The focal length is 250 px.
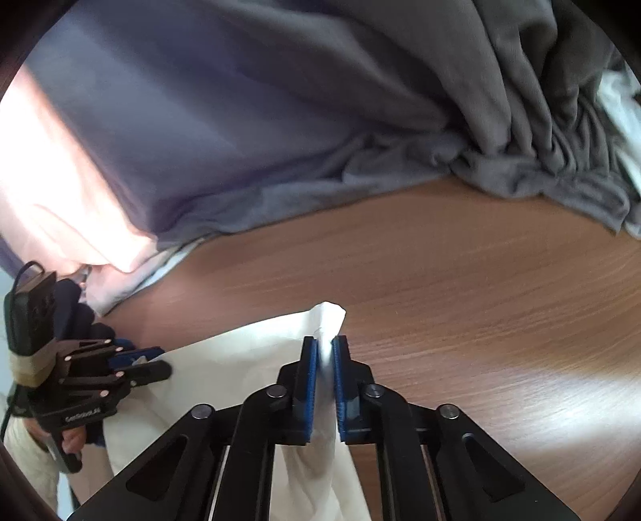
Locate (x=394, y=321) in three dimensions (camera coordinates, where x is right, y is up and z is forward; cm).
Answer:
(5.4, -3.5, 18.5)

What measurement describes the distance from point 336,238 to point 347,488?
230 mm

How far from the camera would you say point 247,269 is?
0.289 meters

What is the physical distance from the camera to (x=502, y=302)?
15.6 cm

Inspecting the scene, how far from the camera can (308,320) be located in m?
0.157

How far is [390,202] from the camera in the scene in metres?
0.265

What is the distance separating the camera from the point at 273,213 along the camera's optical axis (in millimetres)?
306

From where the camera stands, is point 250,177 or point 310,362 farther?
point 250,177

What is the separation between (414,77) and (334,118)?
0.113m

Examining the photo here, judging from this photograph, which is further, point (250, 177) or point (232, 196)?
point (232, 196)

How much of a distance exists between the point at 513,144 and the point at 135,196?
0.461 meters

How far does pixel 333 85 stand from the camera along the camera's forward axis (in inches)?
7.26

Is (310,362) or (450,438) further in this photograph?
(310,362)

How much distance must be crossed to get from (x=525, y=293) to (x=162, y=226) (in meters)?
0.491

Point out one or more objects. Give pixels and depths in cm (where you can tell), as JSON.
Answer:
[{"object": "pale pink garment", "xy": [68, 192]}, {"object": "table", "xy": [461, 297], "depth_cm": 17.4}, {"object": "pants", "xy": [248, 361], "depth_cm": 17.1}]

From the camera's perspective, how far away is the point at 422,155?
0.243 meters

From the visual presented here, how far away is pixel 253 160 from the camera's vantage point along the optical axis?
0.861 ft

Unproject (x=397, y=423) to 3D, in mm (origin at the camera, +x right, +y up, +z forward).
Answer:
(21, -43, 62)
